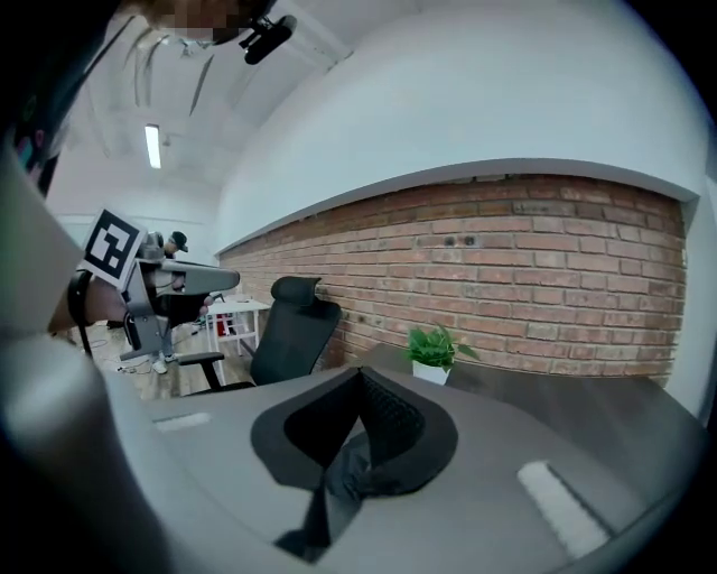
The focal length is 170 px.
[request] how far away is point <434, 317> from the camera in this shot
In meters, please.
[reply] 0.613 m.
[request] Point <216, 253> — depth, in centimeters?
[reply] 260.5 cm.
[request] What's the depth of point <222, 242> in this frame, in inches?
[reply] 86.4 in.
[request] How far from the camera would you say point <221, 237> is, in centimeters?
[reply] 226.4 cm.
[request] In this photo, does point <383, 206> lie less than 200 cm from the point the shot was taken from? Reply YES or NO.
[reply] YES.
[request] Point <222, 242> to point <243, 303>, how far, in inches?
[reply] 61.8 in.
